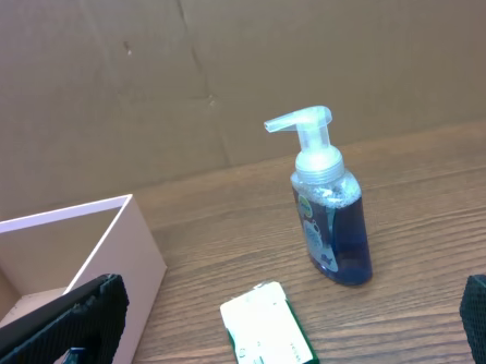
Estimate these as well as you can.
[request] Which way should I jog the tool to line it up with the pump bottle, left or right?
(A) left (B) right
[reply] B
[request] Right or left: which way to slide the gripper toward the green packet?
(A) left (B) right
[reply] A
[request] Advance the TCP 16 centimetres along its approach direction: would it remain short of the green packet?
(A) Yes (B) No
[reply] B
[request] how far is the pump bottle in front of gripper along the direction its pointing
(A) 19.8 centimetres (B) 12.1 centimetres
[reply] A
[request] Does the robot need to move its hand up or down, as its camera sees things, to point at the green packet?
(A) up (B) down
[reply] B
